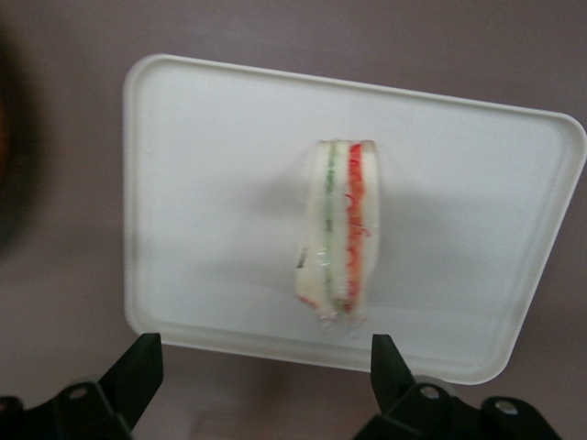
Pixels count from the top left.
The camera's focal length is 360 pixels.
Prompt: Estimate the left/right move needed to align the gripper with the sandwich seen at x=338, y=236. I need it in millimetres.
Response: 43 millimetres right.

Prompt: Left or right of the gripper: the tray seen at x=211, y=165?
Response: Left.

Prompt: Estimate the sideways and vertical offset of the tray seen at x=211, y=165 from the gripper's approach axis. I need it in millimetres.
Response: 61 millimetres left; 78 millimetres up.

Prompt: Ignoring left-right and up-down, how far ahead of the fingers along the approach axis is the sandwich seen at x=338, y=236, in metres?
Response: About 0.096 metres.

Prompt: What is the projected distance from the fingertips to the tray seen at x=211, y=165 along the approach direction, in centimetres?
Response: About 16.3 centimetres.

